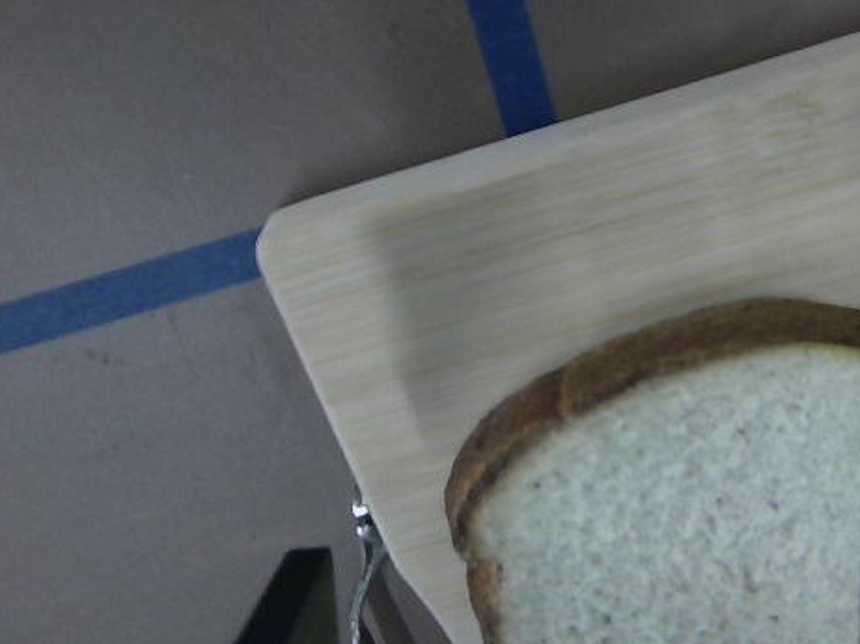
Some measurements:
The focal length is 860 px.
how far from the bread at 663,510 are the gripper tips right now
Roughly is fine. The bread at 663,510 is 18 mm away.
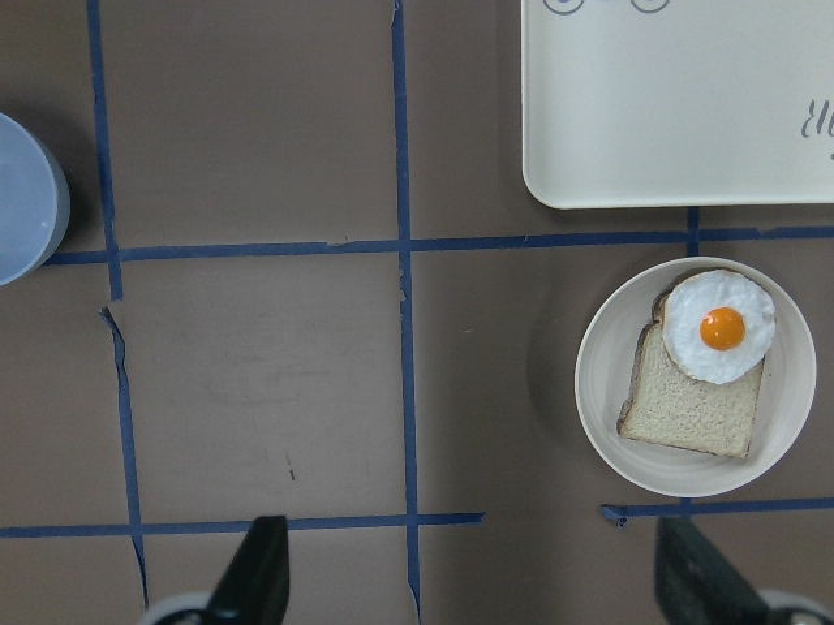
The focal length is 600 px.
how far from the bread at 673,409 are the gripper tips right now
Roughly is fine. The bread at 673,409 is 397 mm away.
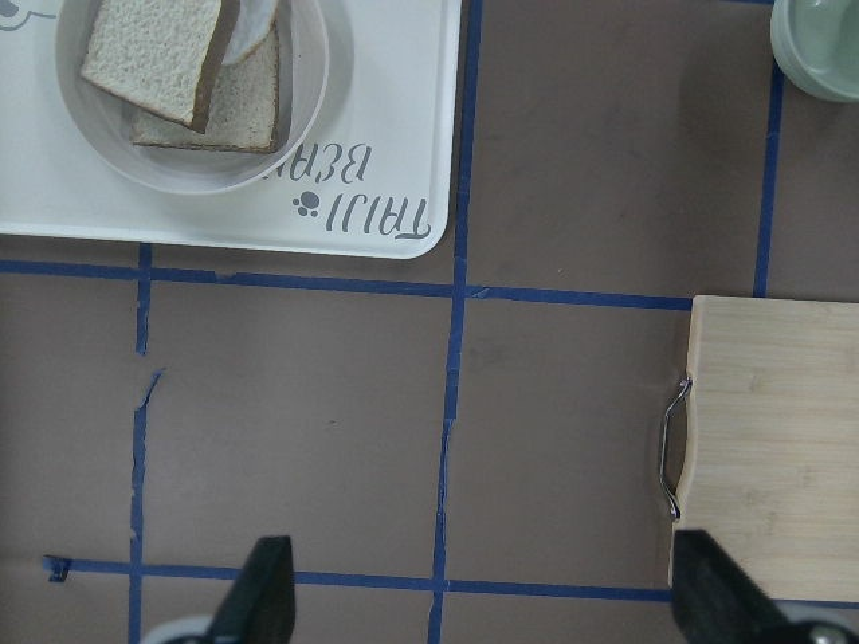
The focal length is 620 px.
how far from the bread at 156,50 are the gripper tips right now
Roughly is fine. The bread at 156,50 is 424 mm away.
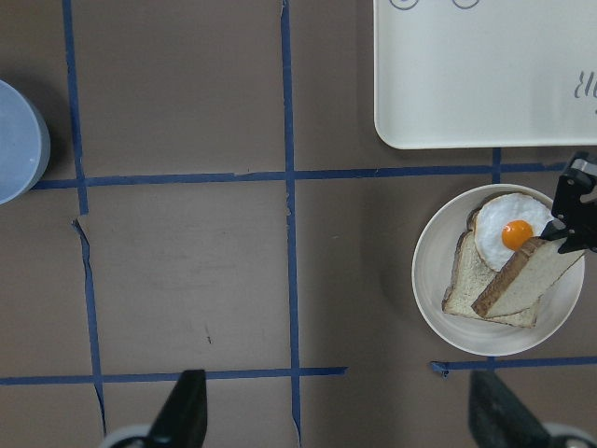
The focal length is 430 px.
how far from the bread at 535,266 are the gripper tips right now
Roughly is fine. The bread at 535,266 is 342 mm away.
